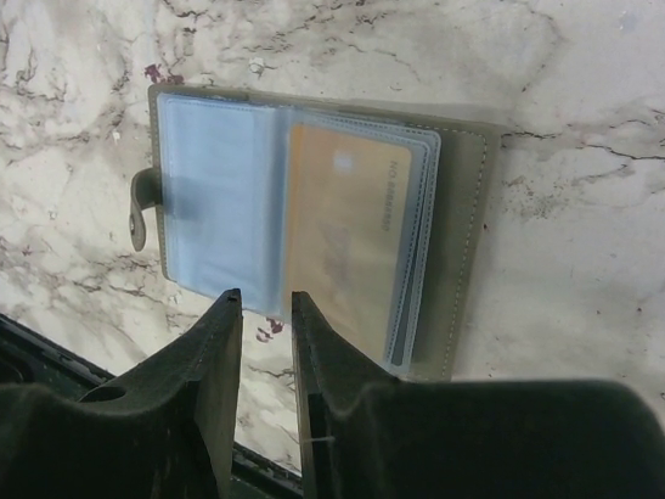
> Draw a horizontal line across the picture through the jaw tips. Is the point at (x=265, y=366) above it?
no
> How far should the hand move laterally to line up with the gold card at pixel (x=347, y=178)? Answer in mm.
30 millimeters right
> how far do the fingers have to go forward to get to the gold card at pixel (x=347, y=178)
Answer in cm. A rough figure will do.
5 centimeters
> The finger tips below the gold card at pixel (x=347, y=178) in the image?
yes
